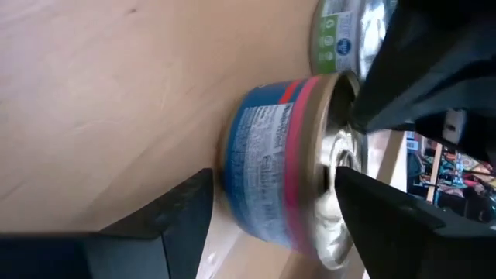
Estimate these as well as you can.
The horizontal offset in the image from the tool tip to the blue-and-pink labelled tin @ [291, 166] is 0.6 cm right.
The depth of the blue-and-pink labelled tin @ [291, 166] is 9.7 cm.
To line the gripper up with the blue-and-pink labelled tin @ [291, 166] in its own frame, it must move 1.2 cm up.
